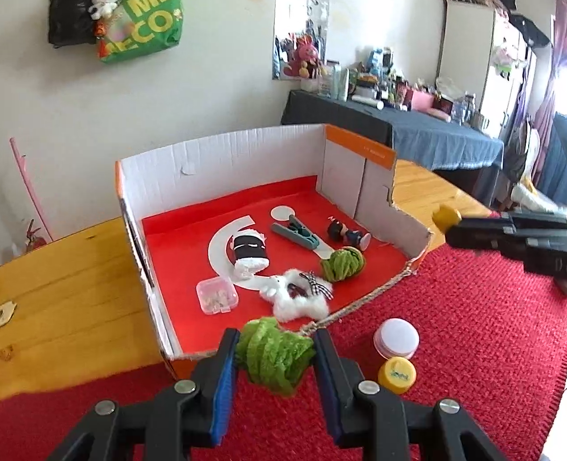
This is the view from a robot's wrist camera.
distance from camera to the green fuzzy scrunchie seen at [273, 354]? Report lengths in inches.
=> Around 3.7 in
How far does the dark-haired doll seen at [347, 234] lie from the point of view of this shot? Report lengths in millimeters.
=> Around 312 mm
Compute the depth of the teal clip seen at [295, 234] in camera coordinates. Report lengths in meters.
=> Around 0.315 m
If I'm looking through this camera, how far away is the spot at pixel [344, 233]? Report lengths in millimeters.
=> Around 317 mm
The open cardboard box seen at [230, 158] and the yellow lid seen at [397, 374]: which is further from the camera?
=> The open cardboard box
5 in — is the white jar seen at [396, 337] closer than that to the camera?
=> No
